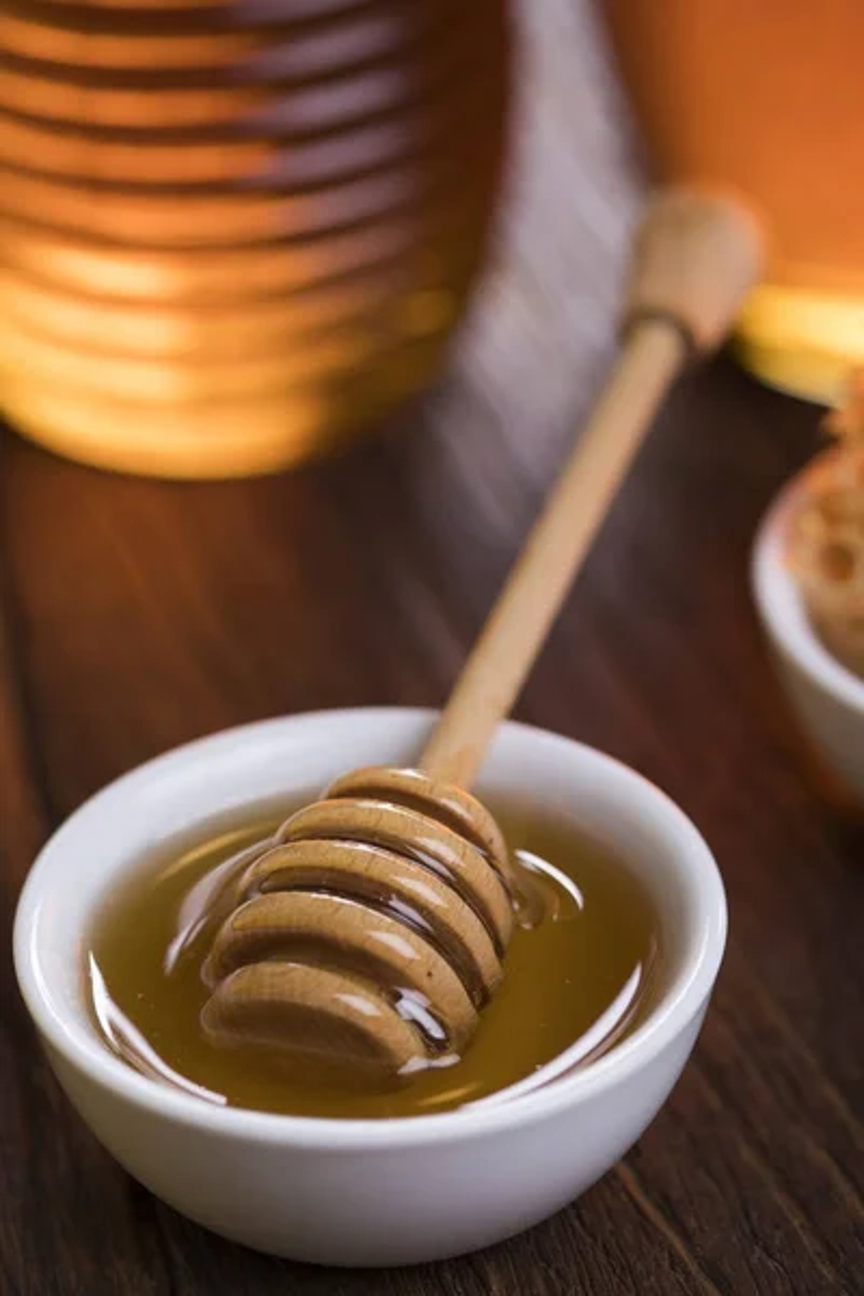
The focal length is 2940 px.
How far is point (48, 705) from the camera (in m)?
0.460
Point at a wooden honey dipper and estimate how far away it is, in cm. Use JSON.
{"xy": [417, 839], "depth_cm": 35.4}
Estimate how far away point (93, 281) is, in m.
0.470
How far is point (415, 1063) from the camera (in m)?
0.348
